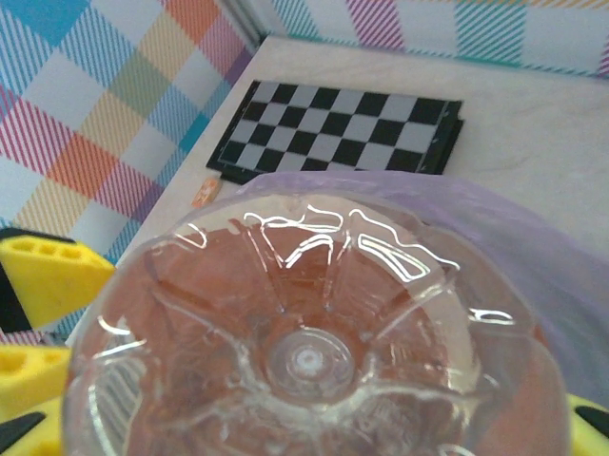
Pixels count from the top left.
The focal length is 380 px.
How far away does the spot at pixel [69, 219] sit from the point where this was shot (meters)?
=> I'd say 0.651 meters.
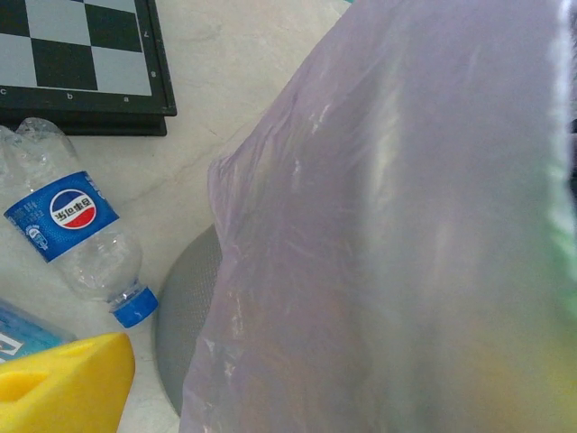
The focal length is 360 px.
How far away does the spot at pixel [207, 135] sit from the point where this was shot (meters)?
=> I'd say 0.360 meters.
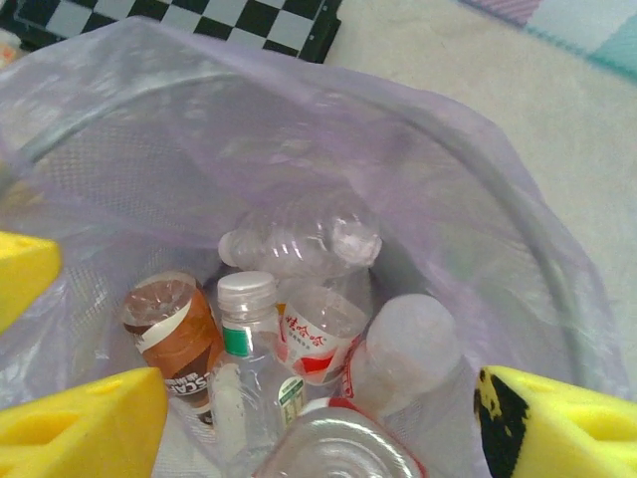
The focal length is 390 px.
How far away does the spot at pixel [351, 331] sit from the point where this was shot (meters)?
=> I'd say 0.294 meters.
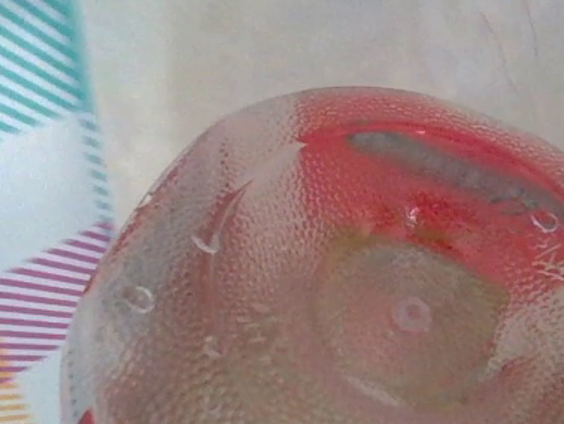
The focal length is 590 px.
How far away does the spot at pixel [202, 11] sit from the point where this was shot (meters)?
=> I'd say 0.253 meters.
